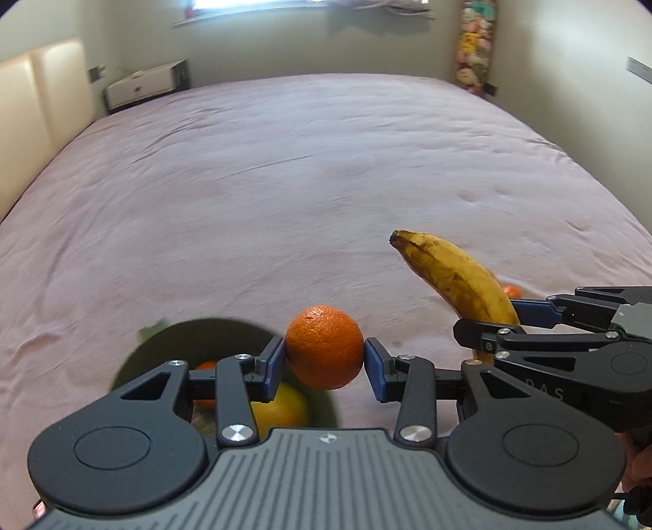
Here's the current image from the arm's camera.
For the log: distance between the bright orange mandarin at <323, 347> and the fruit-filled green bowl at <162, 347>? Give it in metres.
Around 0.19 metres, point to point.
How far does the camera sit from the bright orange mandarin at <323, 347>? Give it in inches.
The camera is 5 inches from the bright orange mandarin at <323, 347>.
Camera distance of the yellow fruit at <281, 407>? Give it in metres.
0.23 metres, roughly.
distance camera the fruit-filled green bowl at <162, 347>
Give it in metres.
Somewhere near 0.24 metres.
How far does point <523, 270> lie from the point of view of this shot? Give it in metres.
About 0.39 metres.
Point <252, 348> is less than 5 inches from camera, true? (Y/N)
N
